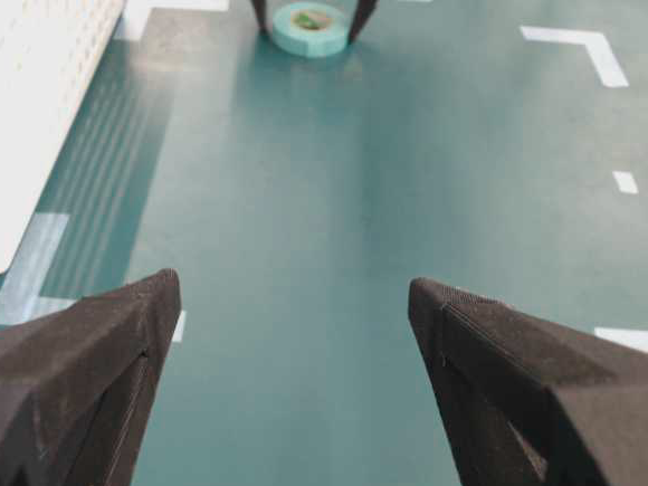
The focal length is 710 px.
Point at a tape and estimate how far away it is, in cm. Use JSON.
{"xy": [308, 28], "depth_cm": 49.6}
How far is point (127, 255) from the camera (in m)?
0.355
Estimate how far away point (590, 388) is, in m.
0.092
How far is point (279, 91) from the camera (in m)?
0.457
